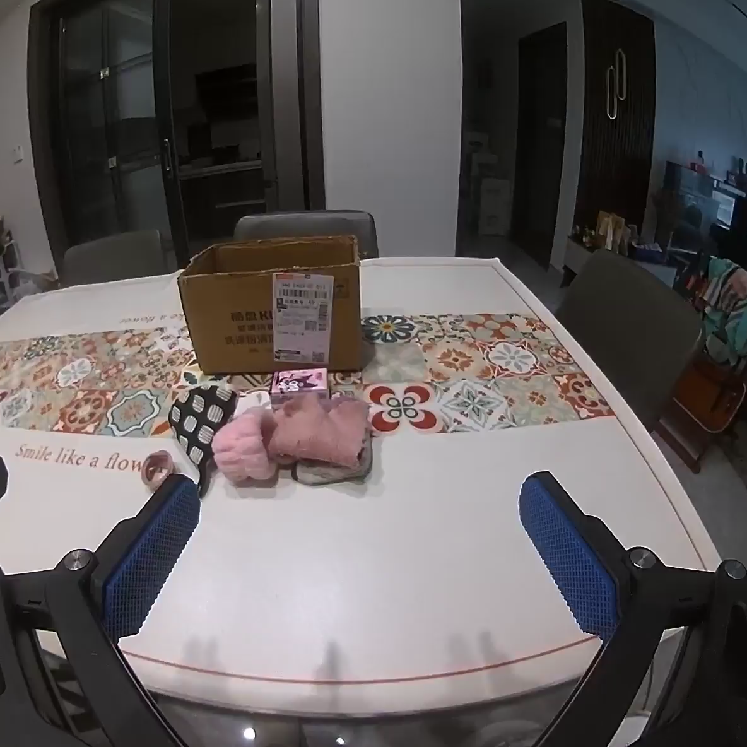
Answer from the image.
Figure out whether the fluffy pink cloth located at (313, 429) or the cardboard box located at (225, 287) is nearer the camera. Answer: the fluffy pink cloth
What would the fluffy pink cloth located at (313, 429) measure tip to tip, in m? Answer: 0.092 m
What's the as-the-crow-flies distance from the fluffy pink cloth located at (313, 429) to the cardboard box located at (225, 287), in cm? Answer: 20.8 cm
